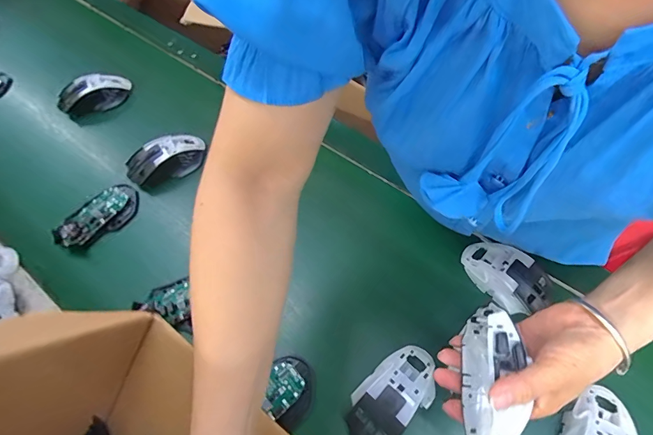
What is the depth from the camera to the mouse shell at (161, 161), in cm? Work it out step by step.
Edge pixels: (126, 173), (206, 144)
Physical size across the line of sight ≈ 13.2 cm
Apparent size = √((206 − 126)² + (173 − 144)²) = 85 px
Focal length ≈ 380 px
Distance = focal length × physical size / apparent size = 380 × 13.2 / 85 = 59.0 cm
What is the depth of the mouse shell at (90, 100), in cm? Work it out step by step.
Edge pixels: (60, 109), (129, 79)
Physical size across the line of sight ≈ 13.8 cm
Apparent size = √((129 − 60)² + (109 − 79)²) = 75 px
Distance = focal length × physical size / apparent size = 380 × 13.8 / 75 = 69.9 cm
